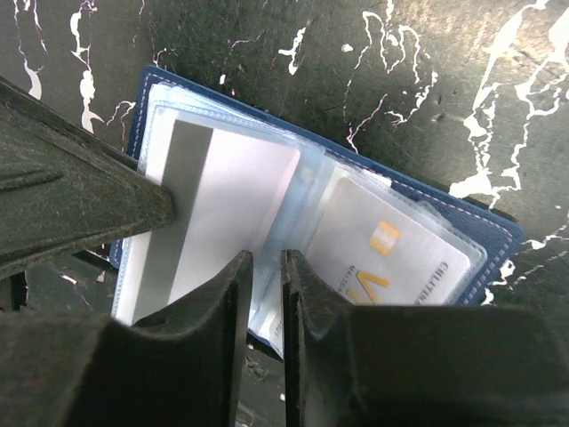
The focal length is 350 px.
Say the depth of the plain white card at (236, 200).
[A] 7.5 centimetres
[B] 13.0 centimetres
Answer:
[B]
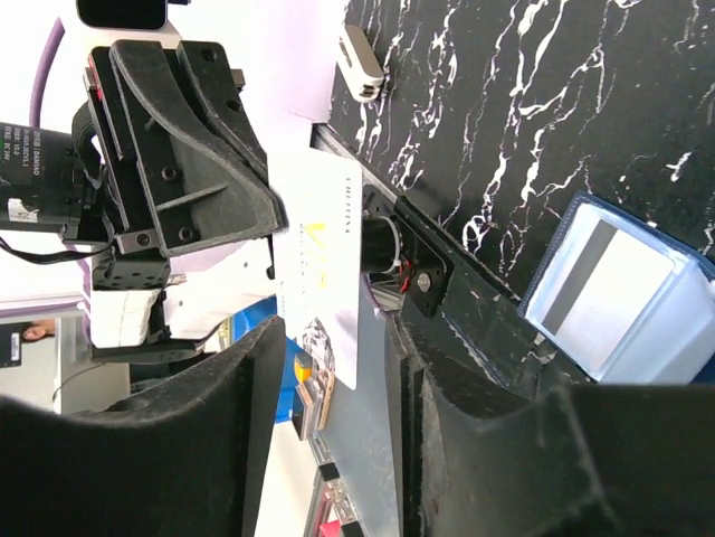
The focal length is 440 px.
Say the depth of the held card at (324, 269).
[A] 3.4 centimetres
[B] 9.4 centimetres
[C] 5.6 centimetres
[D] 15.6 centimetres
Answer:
[D]
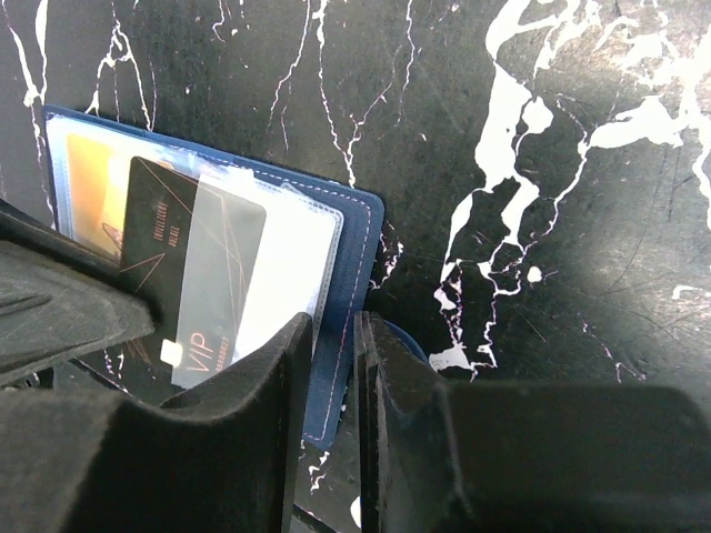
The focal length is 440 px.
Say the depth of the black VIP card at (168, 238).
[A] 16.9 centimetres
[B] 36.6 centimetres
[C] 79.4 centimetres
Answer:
[A]
